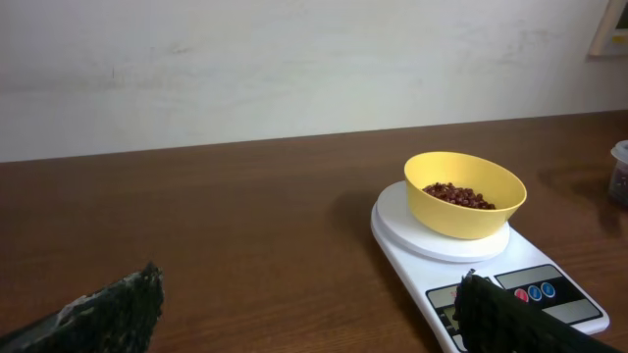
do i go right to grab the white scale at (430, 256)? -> Yep
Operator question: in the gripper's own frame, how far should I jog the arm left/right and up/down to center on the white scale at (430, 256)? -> Right by 11.3 centimeters, down by 13.4 centimeters
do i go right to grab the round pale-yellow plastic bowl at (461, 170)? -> Yep
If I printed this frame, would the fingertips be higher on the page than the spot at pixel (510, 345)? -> Yep
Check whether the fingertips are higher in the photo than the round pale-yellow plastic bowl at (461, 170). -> Nope
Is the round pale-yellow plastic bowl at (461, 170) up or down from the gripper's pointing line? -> Down
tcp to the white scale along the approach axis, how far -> 17.4 centimeters
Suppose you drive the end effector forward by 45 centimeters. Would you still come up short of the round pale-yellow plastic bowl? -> Nope
